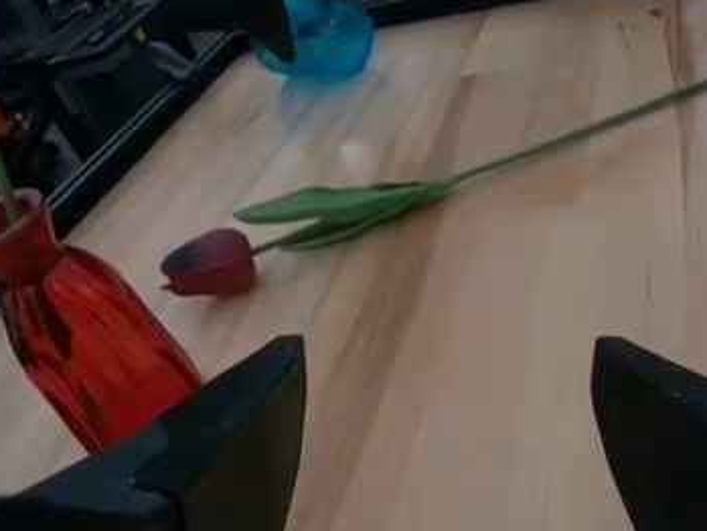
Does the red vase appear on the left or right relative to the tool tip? Left
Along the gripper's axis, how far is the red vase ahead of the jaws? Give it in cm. About 12.4 centimeters
